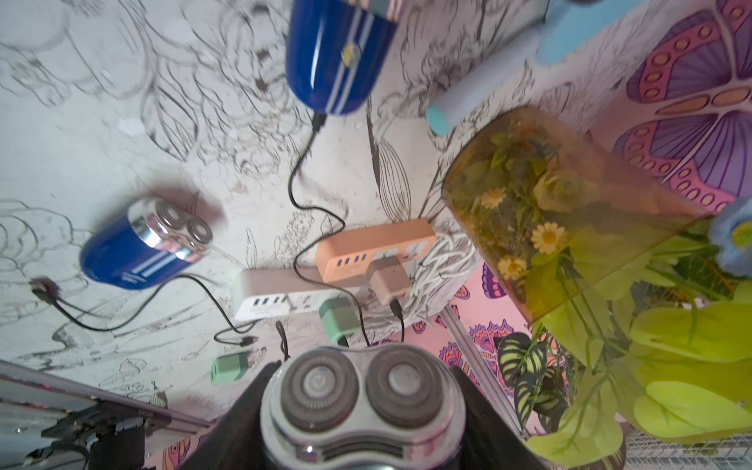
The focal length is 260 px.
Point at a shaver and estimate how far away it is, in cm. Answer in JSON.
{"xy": [363, 406], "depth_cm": 6.3}
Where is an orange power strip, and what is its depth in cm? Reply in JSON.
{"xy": [375, 247], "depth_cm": 30.7}
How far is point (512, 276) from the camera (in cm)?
26.3
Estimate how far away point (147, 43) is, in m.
0.127
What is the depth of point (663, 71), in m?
0.335
